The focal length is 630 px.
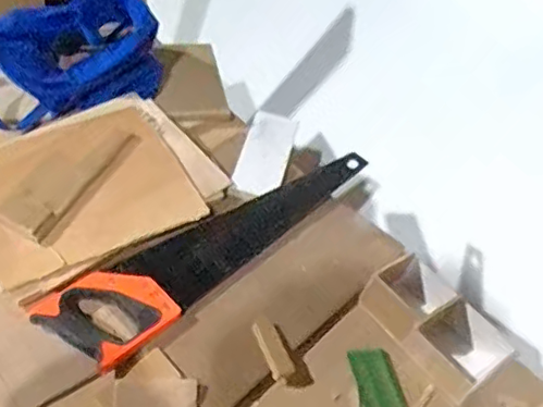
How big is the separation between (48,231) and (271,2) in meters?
0.744

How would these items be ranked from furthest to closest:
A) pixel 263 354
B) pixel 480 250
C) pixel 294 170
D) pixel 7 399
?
pixel 480 250, pixel 294 170, pixel 263 354, pixel 7 399

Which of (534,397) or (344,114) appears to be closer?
(534,397)

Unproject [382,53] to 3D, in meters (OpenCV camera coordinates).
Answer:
(0.199, -0.277, 1.234)

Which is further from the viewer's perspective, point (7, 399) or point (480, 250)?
point (480, 250)

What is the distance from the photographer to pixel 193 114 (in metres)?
0.925

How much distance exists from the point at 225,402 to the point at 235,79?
74.9cm

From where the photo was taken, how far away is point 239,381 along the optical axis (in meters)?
0.704

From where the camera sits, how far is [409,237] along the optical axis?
1201mm

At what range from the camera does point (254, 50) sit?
1.274 meters

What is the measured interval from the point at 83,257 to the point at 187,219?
14.3cm

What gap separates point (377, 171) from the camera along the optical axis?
125.2 centimetres

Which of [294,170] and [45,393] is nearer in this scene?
[45,393]

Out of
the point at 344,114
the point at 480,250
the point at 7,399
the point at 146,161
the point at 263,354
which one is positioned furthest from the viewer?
the point at 344,114

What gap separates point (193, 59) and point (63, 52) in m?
0.236

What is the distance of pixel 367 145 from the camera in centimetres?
125.6

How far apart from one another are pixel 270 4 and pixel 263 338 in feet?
2.512

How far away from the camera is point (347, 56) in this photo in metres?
1.243

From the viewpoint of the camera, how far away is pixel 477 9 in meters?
1.197

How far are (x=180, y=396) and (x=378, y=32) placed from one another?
81.8 centimetres

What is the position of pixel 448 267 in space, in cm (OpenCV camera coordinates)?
(30.7, 11.4, 119.9)

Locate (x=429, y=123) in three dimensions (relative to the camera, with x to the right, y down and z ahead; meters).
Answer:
(0.280, -0.146, 1.230)

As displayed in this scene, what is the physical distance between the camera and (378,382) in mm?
749
